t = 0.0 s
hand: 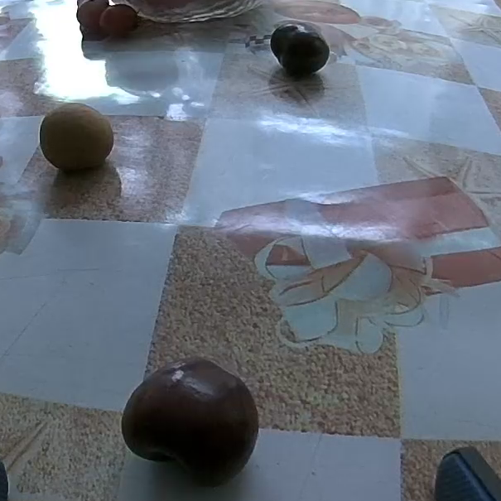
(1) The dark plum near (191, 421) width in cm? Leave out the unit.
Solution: 2.8
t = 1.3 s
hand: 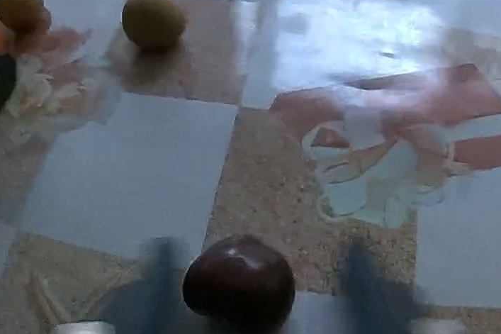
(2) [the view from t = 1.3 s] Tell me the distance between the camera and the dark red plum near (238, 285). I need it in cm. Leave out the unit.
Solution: 10.5
